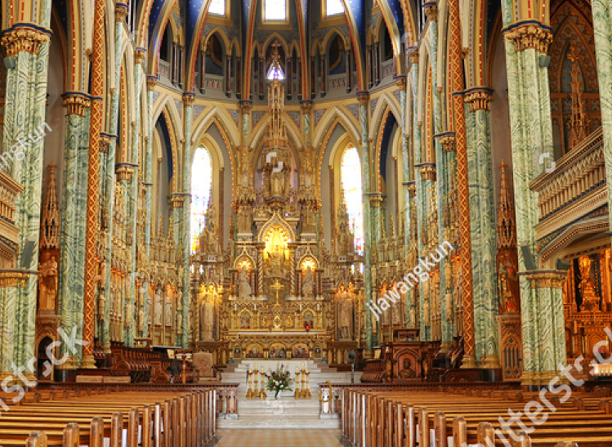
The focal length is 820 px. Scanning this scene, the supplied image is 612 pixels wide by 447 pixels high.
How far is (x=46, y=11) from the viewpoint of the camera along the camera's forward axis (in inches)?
675

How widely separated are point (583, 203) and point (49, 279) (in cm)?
1287

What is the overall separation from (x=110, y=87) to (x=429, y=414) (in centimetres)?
1974

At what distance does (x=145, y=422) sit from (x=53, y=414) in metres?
1.10

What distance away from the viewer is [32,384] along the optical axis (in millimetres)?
14896

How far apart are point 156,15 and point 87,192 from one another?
14836 mm

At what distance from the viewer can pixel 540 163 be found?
16687 millimetres

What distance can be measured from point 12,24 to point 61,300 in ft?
23.3

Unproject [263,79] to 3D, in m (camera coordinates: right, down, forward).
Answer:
(-2.15, -7.22, 40.75)

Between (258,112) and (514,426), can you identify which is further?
(258,112)

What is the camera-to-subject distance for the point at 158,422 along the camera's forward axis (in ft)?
28.6

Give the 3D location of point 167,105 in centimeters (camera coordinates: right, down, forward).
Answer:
(-630, -537, 3691)

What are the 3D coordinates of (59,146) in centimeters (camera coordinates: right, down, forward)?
(-685, -213, 2239)

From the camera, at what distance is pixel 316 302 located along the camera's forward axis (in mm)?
37626

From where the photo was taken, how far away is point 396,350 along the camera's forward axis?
2239 cm

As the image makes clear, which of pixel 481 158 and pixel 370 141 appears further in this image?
pixel 370 141

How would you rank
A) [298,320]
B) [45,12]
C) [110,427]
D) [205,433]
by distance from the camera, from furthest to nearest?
[298,320] → [45,12] → [205,433] → [110,427]

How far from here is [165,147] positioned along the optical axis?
38907 mm

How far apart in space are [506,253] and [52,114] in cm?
1267

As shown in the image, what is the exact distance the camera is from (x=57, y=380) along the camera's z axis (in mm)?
19564

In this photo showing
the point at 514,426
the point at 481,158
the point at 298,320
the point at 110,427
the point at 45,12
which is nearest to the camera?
the point at 514,426

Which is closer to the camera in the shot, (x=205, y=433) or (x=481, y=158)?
(x=205, y=433)

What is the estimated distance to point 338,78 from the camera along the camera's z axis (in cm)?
4011
